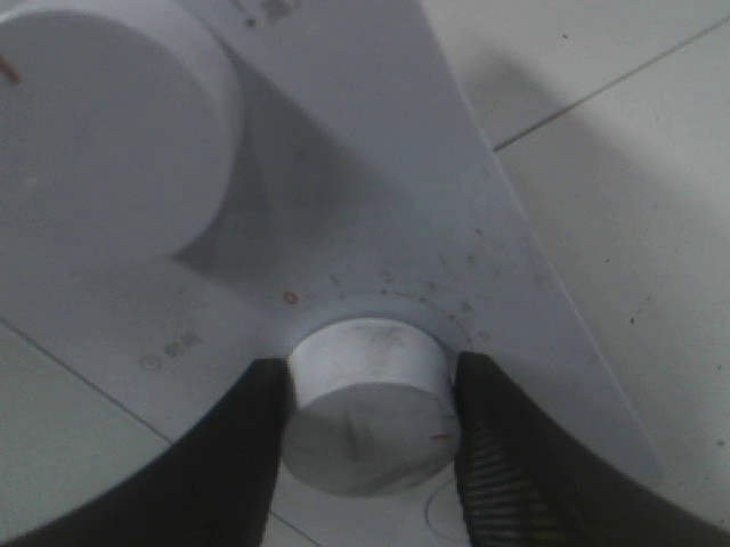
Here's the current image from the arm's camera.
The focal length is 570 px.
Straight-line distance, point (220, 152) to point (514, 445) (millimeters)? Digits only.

60

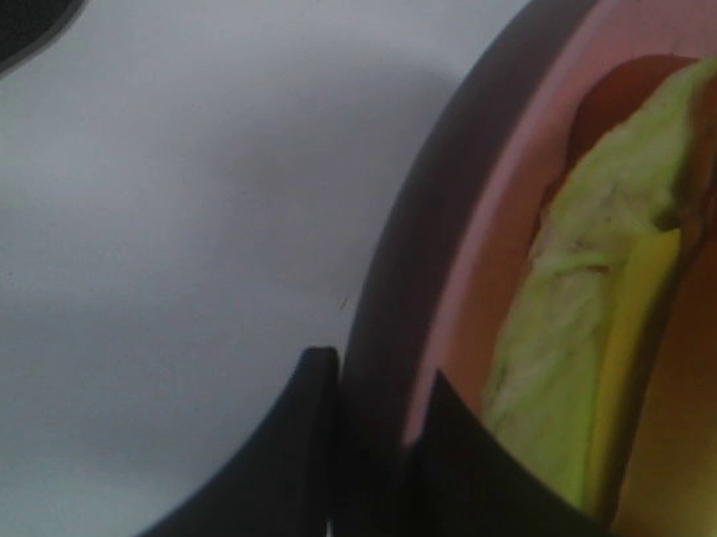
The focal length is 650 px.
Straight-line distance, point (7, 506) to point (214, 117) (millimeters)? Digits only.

151

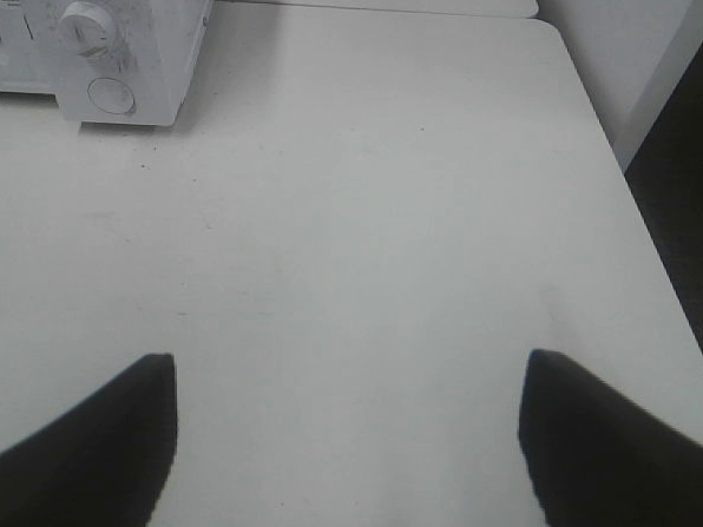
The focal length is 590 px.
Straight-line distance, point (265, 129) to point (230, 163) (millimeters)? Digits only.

55

